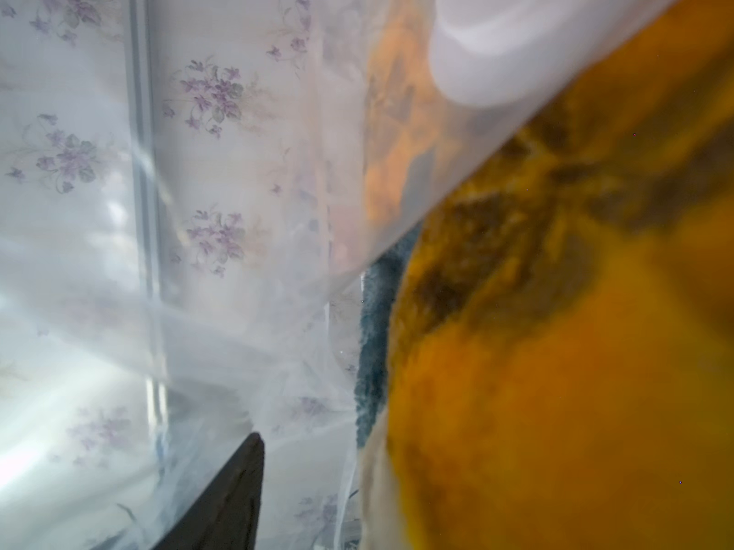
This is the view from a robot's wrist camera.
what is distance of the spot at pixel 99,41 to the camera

Approx. 447 millimeters

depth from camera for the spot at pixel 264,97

Approx. 534 millimeters

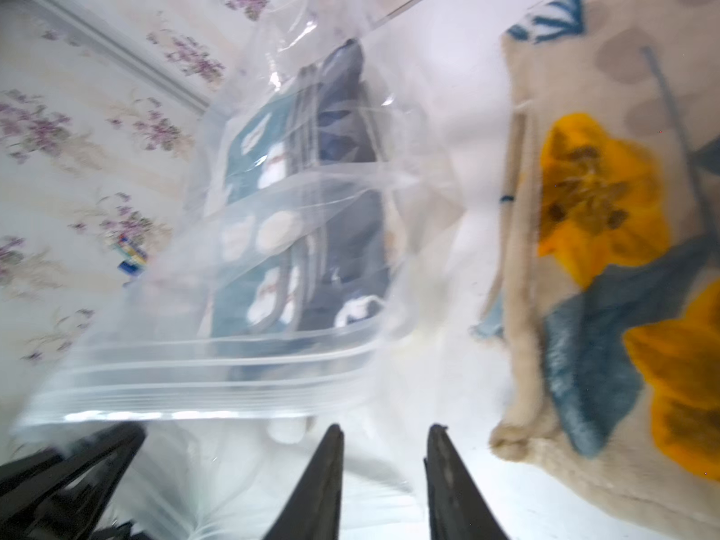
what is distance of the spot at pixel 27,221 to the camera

Approx. 578 millimeters

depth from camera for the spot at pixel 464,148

Approx. 301 millimeters

